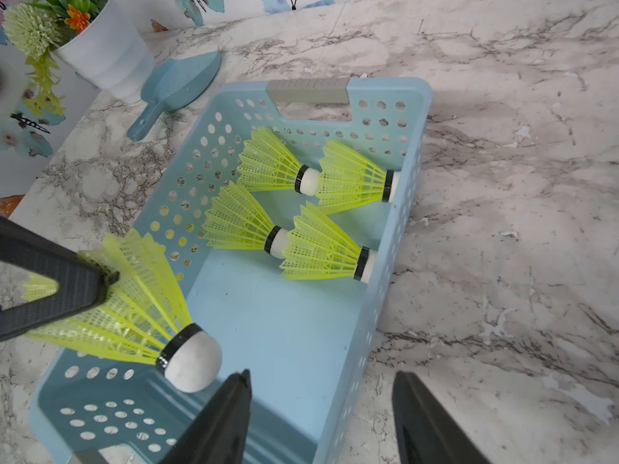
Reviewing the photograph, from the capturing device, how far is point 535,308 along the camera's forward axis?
0.183 m

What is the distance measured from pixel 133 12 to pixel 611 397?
2.881 feet

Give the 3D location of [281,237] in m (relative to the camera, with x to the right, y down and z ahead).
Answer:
(-0.025, 0.005, 0.247)

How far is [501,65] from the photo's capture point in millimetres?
271

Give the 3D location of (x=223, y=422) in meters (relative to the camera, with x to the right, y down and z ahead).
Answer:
(-0.021, 0.044, 0.068)

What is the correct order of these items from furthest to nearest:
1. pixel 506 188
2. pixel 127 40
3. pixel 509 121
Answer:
pixel 127 40 → pixel 509 121 → pixel 506 188

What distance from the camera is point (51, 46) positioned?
41.2 centimetres

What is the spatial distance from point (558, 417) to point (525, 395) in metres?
0.017

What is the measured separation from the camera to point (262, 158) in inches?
10.52

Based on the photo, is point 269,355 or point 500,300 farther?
point 269,355

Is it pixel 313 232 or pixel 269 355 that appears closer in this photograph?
pixel 313 232

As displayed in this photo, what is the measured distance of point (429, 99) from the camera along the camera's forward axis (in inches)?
7.04

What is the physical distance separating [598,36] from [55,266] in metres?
0.425

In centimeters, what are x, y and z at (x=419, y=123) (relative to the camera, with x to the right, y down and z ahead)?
(7.0, -6.4, 17.4)

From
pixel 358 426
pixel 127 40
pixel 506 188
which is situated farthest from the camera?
pixel 127 40

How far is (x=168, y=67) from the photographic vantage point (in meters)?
0.513

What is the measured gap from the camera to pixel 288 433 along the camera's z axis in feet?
0.678

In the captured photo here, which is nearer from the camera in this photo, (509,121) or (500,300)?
(500,300)

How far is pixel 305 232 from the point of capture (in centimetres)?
20.8

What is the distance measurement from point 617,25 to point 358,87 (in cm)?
25.4

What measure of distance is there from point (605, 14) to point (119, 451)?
1.911 feet

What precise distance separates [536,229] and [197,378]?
9.46 inches

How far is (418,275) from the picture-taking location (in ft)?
0.717
